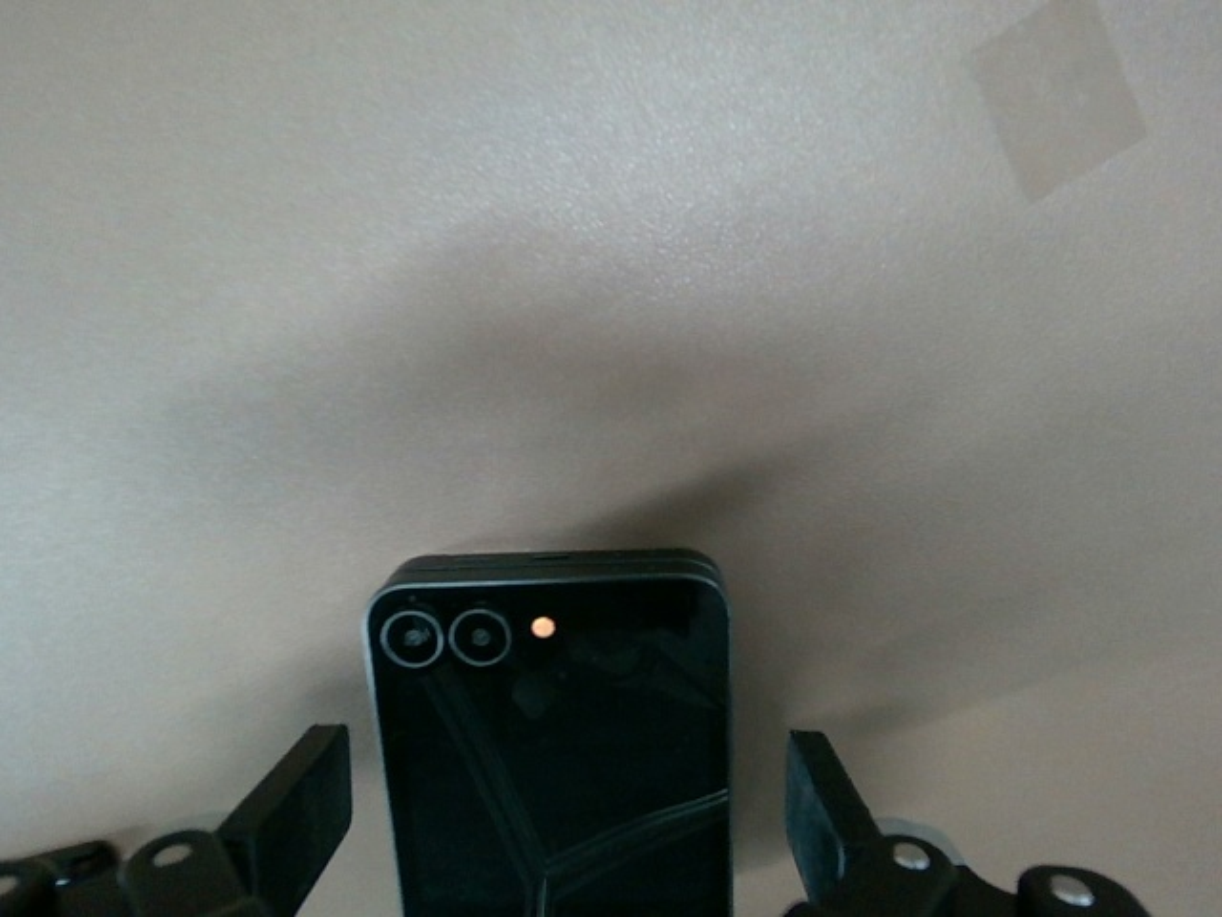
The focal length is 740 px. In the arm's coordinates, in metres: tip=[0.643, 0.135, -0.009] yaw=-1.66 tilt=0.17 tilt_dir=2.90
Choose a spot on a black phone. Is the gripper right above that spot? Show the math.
Black phone: at (554, 746)
Where the gripper would land: (570, 746)
Gap right in the picture ≈ -0.002 m
Gap up in the picture ≈ 0.011 m
Picture right, in the arm's axes = (cos(yaw), sin(yaw)) = (cos(-1.66), sin(-1.66)) = (-0.089, -0.996)
Picture up, in the arm's axes = (-sin(yaw), cos(yaw)) = (0.996, -0.089)
Move = gap right × picture right + gap up × picture up = -0.002 × (-0.089, -0.996) + 0.011 × (0.996, -0.089) = (0.011, 0.001) m
Goal = tip + move = (0.643, 0.135) + (0.011, 0.001) = (0.654, 0.136) m
Distance to move = √(0.011² + 0.001²) = 0.011 m
Lined up (within 0.02 m)? 0.011 < 0.02, so yes
